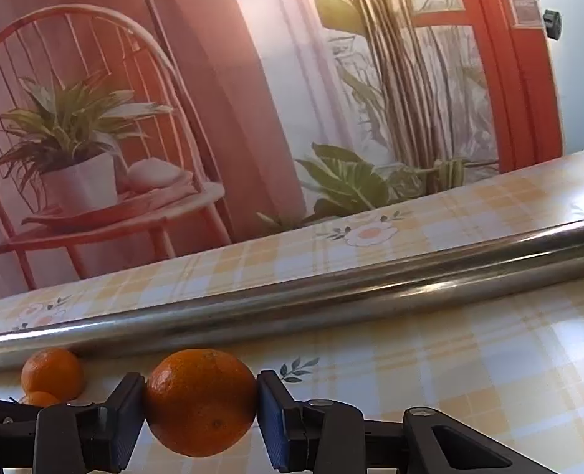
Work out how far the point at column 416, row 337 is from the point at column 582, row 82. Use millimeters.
578 mm
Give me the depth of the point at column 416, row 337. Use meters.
0.218 m
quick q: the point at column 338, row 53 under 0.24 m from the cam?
no
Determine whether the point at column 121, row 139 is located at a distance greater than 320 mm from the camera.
yes
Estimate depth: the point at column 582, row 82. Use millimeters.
564 mm
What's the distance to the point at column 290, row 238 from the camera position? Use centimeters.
36.9 cm
